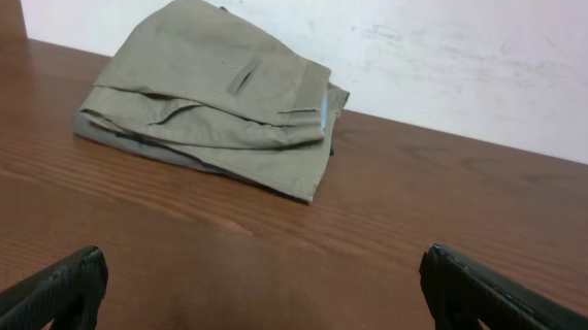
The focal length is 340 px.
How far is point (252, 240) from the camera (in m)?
0.317
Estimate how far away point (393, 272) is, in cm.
31.4
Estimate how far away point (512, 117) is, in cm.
57.0
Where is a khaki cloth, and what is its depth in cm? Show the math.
Pixel: (206, 93)
Edges: (113, 59), (333, 127)
Size in pixels = sqrt((333 - 113)^2 + (127 - 59)^2) = 230 px
Physical size ≈ 26.7 cm
Depth = focal length * physical size / size in pixels = 340 * 26.7 / 230 = 39.5 cm
